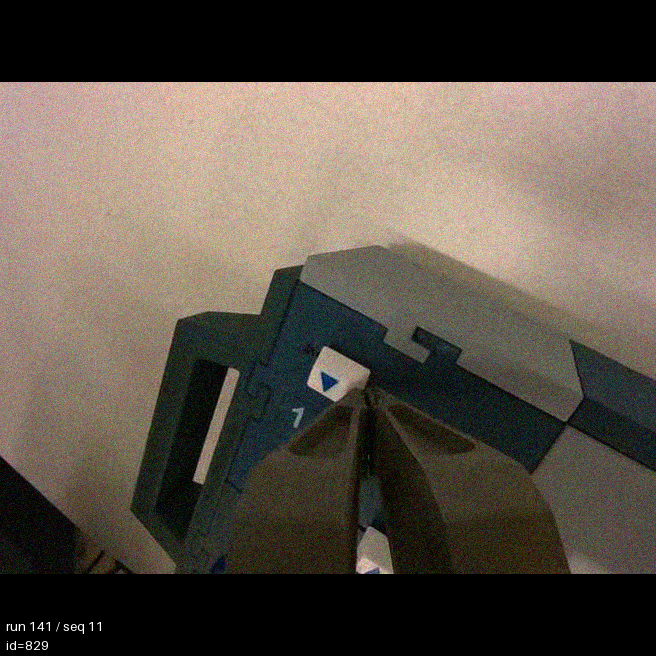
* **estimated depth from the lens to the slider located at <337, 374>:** 15.6 cm
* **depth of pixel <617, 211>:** 18.4 cm
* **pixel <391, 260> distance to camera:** 19.7 cm
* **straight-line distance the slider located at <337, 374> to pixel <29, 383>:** 37.2 cm
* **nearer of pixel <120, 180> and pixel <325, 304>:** Pixel <325, 304>
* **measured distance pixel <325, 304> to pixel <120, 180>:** 22.4 cm
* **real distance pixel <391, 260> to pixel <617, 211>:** 9.9 cm
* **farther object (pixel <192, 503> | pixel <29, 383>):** Pixel <29, 383>
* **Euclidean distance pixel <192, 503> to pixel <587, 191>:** 24.7 cm
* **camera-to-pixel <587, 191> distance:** 18.7 cm
